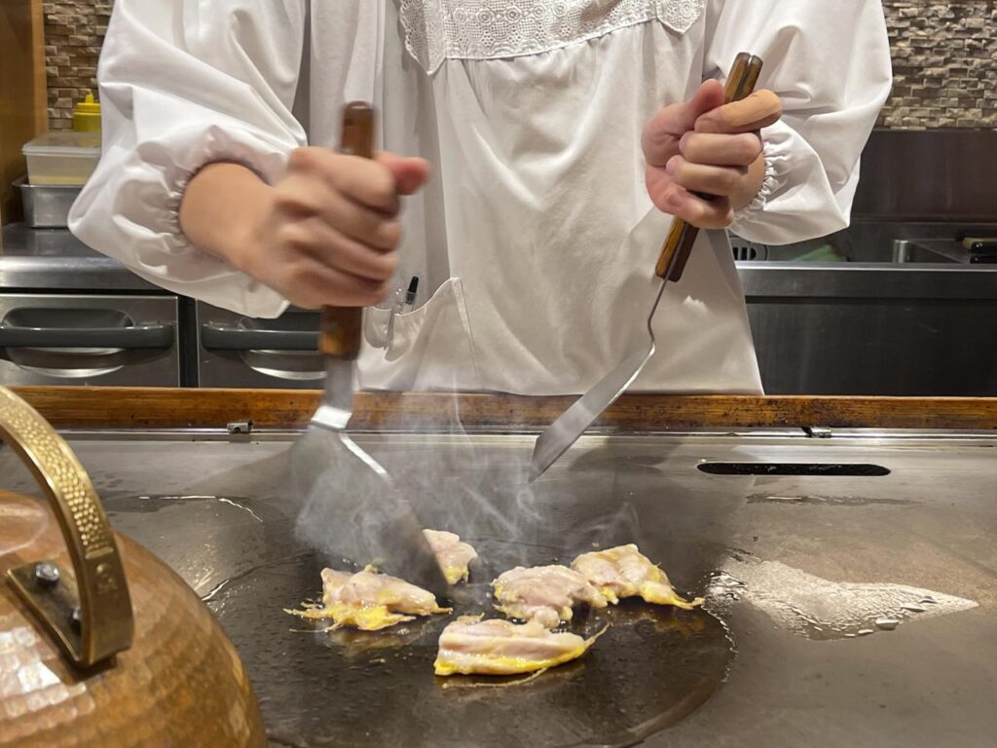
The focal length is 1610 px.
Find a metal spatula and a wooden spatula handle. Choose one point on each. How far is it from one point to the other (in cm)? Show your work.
Metal spatula: pixel (342, 466), depth ≈ 90.9 cm
Wooden spatula handle: pixel (348, 317), depth ≈ 84.4 cm
Difference across the image ≈ 8.2 cm
Depth difference = 90.9 - 84.4 = 6.5 cm
Distance = √(difference across the image² + depth difference²) = √(8.2² + 6.5²) = 10.5 cm
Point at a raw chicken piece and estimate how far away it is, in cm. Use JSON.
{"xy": [370, 600], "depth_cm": 84.1}
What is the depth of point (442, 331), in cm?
111.6
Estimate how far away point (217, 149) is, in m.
0.95
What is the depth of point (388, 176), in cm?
76.8
